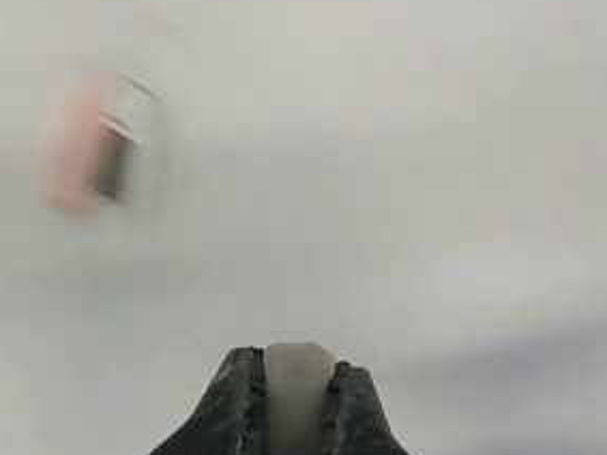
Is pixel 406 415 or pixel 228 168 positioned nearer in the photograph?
pixel 228 168

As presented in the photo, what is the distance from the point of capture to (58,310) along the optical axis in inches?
15.55

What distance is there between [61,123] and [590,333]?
1.170ft

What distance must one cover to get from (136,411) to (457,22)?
0.28m

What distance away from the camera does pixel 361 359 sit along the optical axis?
469mm

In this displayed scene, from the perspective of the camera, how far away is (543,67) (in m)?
0.52

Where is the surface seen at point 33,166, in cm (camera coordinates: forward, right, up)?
(38.9, -12.2, 2.7)

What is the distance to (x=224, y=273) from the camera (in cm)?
43.1

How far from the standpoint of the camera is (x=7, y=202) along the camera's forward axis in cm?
38.4

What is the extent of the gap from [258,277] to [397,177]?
10.1 centimetres

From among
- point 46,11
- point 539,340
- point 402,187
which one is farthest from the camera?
point 539,340

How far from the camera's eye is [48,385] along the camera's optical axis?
15.48 inches

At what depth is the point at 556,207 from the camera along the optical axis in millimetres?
530

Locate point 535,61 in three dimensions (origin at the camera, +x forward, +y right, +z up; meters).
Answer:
(0.520, 0.143, 0.102)

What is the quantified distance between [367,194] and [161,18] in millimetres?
142

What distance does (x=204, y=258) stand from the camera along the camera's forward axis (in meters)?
0.43

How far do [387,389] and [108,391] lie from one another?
15.9cm

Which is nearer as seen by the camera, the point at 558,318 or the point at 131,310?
the point at 131,310

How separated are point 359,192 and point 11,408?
0.21 m

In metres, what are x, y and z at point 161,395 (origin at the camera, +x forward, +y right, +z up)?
(0.418, -0.070, -0.084)

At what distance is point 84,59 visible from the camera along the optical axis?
0.40 meters

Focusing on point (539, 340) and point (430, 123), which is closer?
point (430, 123)

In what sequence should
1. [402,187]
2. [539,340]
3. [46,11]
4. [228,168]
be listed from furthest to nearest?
[539,340] → [402,187] → [228,168] → [46,11]
